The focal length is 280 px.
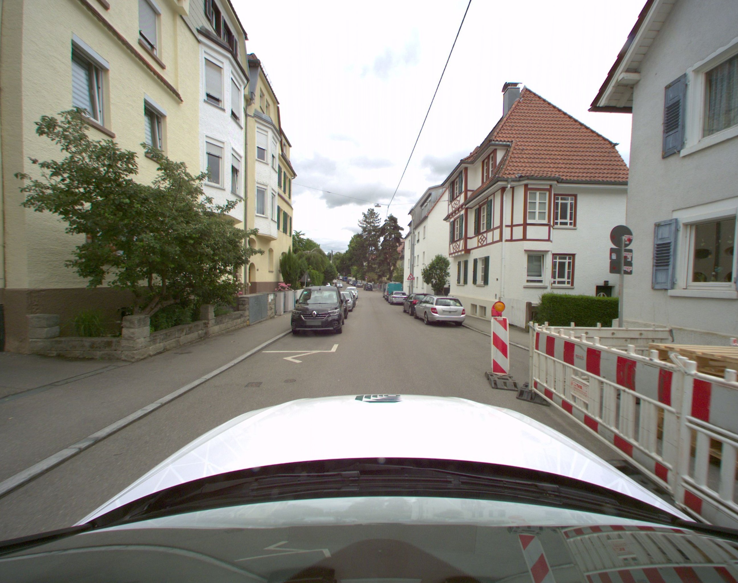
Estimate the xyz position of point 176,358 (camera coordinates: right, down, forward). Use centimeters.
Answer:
(-435, 149, 606)

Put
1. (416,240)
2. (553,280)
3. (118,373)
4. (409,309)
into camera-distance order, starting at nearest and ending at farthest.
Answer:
(118,373)
(553,280)
(409,309)
(416,240)

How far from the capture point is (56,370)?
190 inches

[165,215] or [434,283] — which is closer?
[165,215]

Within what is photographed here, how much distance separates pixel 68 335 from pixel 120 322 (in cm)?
89

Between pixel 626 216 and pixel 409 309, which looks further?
pixel 409 309

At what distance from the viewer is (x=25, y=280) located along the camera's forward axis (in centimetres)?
547

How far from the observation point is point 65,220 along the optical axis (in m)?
6.06

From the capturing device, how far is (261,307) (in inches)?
485

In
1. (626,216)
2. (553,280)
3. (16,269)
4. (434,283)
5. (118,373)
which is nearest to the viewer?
(118,373)

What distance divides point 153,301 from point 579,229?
18.1 m

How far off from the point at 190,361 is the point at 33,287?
333 centimetres

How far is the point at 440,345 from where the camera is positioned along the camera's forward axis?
26.3 ft

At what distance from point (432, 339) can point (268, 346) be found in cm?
507

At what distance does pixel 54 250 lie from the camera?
19.3 ft

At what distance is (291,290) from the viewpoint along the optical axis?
683 inches

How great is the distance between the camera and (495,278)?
47.1 feet

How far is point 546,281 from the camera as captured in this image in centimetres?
1357

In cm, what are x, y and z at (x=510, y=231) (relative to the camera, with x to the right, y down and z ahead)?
(685, -292, 1388)

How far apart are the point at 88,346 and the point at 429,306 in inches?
444

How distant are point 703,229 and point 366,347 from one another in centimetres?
906

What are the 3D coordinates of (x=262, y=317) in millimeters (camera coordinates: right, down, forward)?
(-5032, 1226, 12449)

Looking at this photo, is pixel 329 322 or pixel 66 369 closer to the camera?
pixel 66 369
